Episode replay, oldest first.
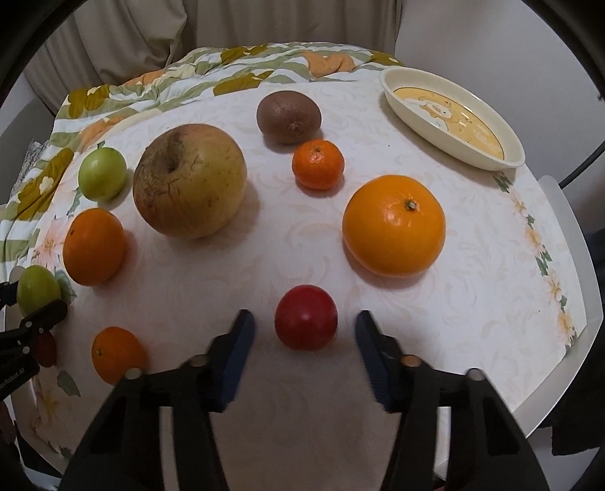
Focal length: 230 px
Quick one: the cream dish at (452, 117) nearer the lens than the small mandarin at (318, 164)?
no
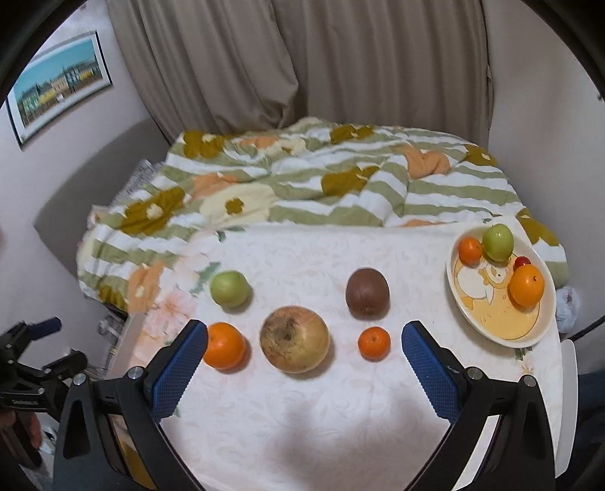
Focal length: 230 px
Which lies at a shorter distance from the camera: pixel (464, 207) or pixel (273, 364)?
pixel (273, 364)
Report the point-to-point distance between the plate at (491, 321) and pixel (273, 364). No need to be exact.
273 millimetres
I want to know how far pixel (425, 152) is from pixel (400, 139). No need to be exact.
146 millimetres
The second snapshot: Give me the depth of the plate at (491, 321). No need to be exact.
217 millimetres
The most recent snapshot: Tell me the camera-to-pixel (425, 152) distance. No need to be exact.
817 millimetres
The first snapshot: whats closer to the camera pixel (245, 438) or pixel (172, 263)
pixel (245, 438)
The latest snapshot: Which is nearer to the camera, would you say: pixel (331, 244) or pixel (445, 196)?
pixel (331, 244)
